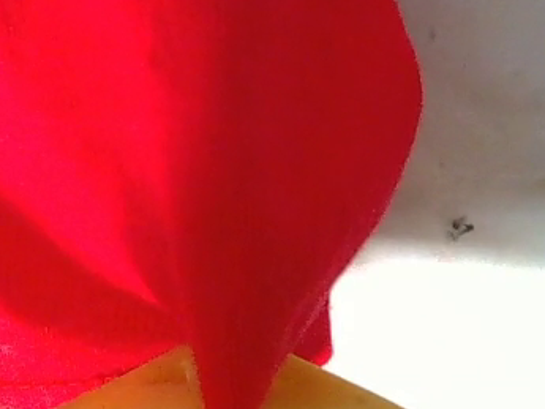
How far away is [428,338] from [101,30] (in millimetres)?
79

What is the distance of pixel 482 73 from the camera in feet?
0.27

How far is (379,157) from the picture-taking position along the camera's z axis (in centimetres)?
8.8

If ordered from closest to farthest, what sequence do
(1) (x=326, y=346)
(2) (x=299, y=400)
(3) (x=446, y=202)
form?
(2) (x=299, y=400) → (3) (x=446, y=202) → (1) (x=326, y=346)

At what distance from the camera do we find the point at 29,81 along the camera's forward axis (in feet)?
0.33

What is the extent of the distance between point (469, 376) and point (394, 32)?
70 millimetres

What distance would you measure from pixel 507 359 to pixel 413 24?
0.209ft

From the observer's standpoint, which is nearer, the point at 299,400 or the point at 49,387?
the point at 299,400

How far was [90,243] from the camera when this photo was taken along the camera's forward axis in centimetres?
11.7

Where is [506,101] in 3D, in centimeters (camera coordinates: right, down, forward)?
(3.1, -1.4, 8.5)

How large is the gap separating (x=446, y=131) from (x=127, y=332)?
72 millimetres

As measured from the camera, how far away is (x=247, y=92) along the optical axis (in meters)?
0.09

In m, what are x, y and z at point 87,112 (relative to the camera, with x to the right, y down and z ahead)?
(-0.030, -0.015, 0.100)

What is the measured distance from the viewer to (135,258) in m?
0.11

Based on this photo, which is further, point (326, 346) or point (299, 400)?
point (326, 346)

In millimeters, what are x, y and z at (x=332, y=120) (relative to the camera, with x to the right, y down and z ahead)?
(8, -12, 86)

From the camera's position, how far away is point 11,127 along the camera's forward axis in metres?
0.11

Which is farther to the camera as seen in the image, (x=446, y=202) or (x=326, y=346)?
(x=326, y=346)

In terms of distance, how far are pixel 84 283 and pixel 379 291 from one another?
0.185 ft

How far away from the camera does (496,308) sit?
0.11 metres

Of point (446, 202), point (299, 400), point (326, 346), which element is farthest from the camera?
point (326, 346)

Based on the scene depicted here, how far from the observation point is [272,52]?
0.268 feet
